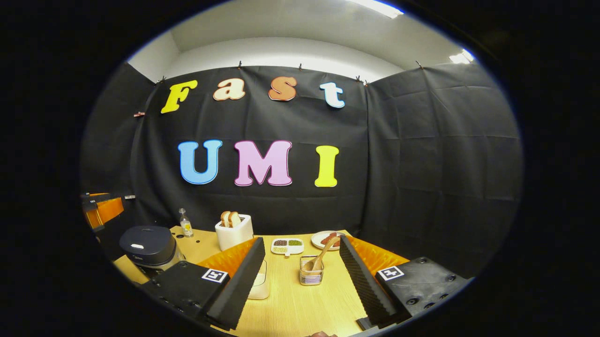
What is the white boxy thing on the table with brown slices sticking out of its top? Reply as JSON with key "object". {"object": "toaster"}
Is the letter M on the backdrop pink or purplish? Yes, it is.
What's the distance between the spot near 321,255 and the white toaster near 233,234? 15.4 inches
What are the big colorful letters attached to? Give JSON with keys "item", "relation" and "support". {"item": "colorful letters", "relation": "on", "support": "black curtain"}
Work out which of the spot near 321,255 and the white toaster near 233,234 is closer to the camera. The spot near 321,255
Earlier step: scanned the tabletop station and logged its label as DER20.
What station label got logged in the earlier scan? DER20
